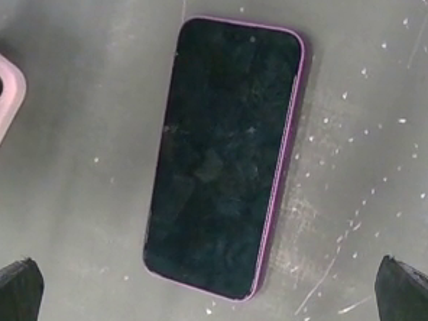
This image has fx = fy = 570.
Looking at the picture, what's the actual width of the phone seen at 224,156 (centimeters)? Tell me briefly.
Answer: The real-world width of the phone seen at 224,156 is close to 7cm.
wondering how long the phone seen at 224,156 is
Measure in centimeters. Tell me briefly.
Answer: The span of the phone seen at 224,156 along its longest direction is 14cm.
